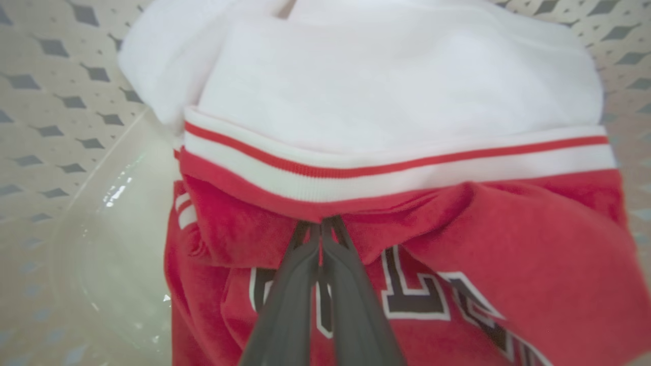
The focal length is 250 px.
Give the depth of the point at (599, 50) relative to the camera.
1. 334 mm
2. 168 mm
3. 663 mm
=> 2
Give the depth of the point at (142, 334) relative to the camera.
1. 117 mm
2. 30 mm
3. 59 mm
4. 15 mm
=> 1
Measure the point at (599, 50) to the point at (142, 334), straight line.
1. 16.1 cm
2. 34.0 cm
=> 2
